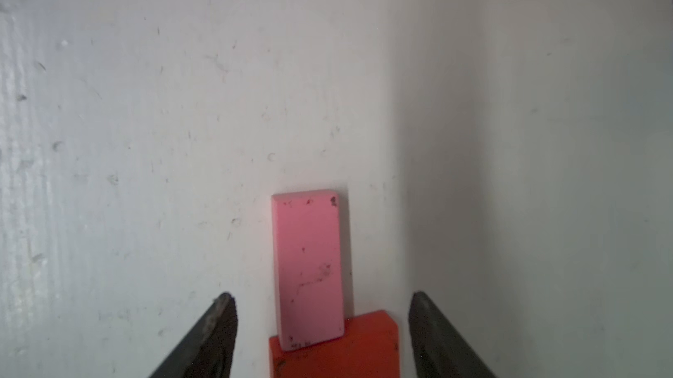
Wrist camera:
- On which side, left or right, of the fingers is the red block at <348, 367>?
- Right
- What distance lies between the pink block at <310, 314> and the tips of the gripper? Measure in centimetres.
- 3.1 cm
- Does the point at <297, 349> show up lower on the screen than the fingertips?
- Yes
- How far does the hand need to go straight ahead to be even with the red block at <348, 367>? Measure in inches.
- 0.3 in
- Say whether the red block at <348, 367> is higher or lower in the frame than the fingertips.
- Lower
